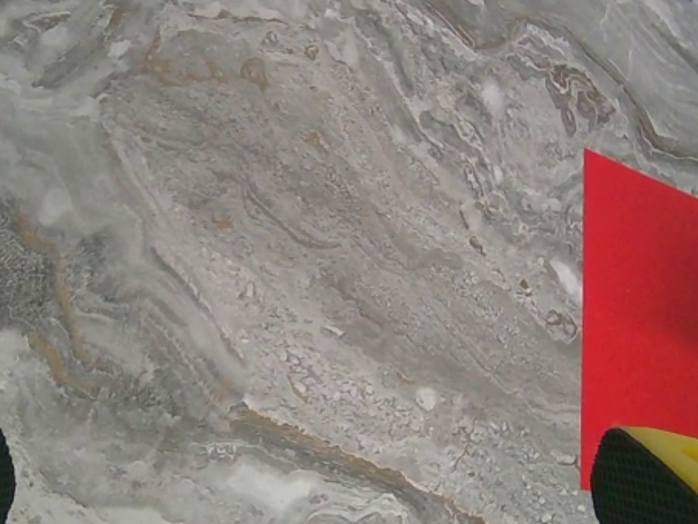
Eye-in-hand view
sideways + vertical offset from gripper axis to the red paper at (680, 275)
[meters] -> Right by 0.229 meters; down by 0.106 meters
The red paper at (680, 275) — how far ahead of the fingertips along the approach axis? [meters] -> Around 0.248 meters
